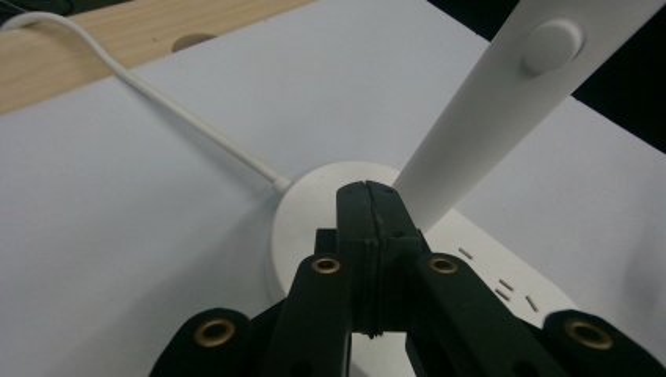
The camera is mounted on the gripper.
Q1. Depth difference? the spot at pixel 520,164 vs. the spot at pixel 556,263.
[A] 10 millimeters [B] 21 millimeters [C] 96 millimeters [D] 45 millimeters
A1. D

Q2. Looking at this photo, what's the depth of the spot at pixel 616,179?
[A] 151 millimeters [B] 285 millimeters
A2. B

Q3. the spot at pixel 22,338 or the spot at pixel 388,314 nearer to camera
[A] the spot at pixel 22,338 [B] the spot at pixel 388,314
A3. B

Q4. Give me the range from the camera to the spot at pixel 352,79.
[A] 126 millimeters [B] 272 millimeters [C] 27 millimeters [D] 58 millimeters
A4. B

